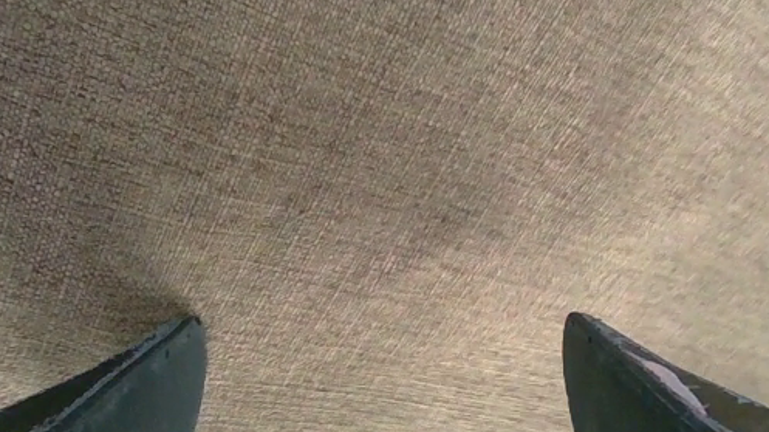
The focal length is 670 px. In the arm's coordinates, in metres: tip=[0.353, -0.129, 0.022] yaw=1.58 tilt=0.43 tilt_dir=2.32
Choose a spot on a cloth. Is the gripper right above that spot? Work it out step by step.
Cloth: at (375, 116)
Going straight down, the gripper lands at: (367, 306)
Error right in the picture ≈ 0.002 m
Error up in the picture ≈ 0.047 m
Picture right, in the arm's axes = (cos(yaw), sin(yaw)) = (cos(1.58), sin(1.58)) = (-0.009, 1.000)
Picture up, in the arm's axes = (-sin(yaw), cos(yaw)) = (-1.000, -0.009)
Move = error right · picture right + error up · picture up = 0.002 · (-0.009, 1.000) + 0.047 · (-1.000, -0.009) = (-0.047, 0.002) m
Target = tip + move = (0.353, -0.129) + (-0.047, 0.002) = (0.306, -0.127) m
Distance to move = √((-0.047)² + 0.002²) = 0.047 m
Lined up (within 0.02 m)? 0.047 ≥ 0.02, so no
